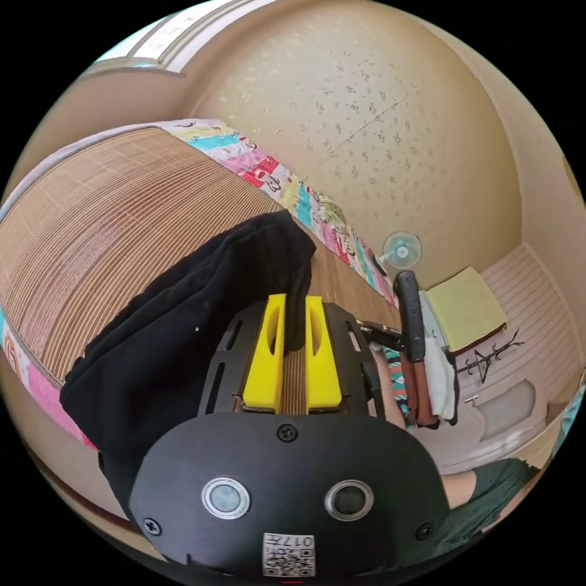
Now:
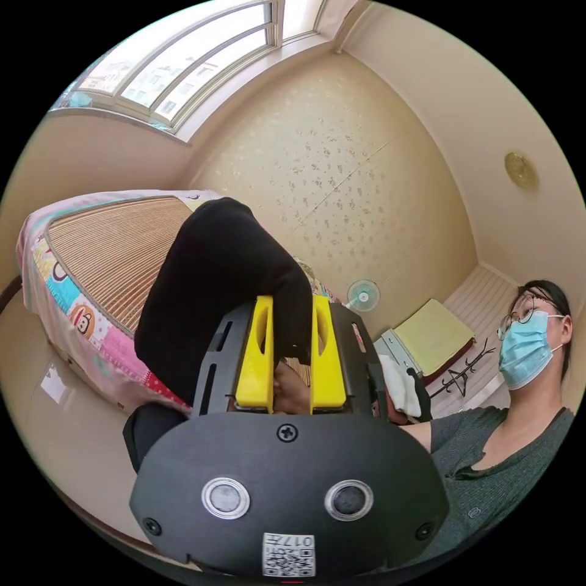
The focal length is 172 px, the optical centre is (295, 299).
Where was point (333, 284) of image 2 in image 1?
[367, 233]
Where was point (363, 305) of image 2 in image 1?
[400, 261]
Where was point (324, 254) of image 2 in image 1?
[359, 195]
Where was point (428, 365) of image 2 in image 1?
[455, 339]
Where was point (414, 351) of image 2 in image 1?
[444, 320]
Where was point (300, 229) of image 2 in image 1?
[331, 162]
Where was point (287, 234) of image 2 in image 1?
[313, 166]
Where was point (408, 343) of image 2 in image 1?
[438, 311]
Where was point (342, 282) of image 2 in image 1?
[378, 231]
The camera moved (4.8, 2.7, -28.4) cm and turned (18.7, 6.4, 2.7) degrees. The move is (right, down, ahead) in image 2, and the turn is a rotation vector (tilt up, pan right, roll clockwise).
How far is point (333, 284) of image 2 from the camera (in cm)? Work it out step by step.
Match in image 1: (367, 233)
Lens distortion: too large to triangulate
Depth by eye ≈ 205.6 cm
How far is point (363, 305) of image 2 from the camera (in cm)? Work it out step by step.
Match in image 1: (400, 261)
Lens distortion: too large to triangulate
Depth by eye ≈ 185.5 cm
